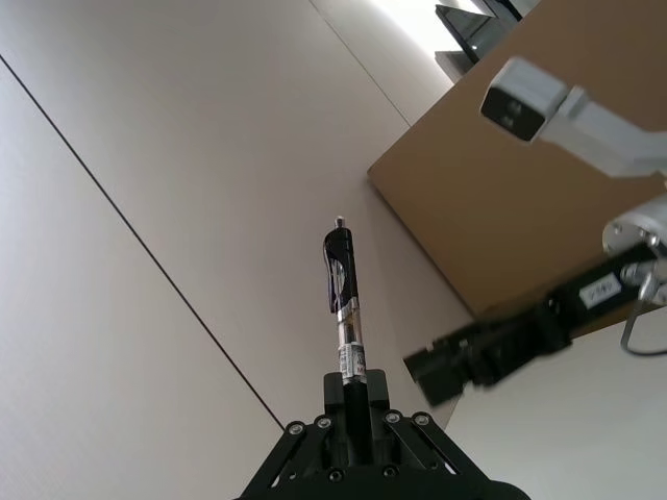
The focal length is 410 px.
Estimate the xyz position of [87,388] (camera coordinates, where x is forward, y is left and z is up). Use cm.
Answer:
(46.2, 28.2, -16.4)

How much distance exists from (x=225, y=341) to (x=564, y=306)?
0.463 metres

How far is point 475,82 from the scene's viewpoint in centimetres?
75.6

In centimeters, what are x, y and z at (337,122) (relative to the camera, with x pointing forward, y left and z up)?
(95.2, -0.4, 28.1)

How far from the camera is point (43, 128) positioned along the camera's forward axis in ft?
1.851

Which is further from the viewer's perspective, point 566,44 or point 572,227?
point 572,227

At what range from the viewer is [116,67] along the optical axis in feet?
2.200

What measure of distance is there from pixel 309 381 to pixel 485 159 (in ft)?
1.736

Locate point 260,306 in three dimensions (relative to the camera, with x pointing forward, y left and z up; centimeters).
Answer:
(64.4, 11.8, -9.9)

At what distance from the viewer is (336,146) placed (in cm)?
91.4

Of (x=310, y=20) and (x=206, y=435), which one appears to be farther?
(x=310, y=20)

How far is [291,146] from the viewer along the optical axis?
0.833 metres

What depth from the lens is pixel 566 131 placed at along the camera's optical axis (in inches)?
10.39

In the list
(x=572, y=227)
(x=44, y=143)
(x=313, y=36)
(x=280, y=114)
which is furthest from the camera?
(x=313, y=36)

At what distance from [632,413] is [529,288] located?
1.096 ft

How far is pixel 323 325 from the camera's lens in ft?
2.284

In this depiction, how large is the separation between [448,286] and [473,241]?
126 mm

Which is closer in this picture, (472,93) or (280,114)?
(472,93)

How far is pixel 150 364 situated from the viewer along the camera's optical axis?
51.4 cm

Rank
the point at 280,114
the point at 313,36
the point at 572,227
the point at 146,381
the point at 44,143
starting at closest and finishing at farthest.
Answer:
1. the point at 146,381
2. the point at 44,143
3. the point at 572,227
4. the point at 280,114
5. the point at 313,36

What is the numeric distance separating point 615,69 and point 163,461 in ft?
2.784

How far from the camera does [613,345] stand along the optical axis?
2.284 feet

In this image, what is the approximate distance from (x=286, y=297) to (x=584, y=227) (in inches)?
22.01
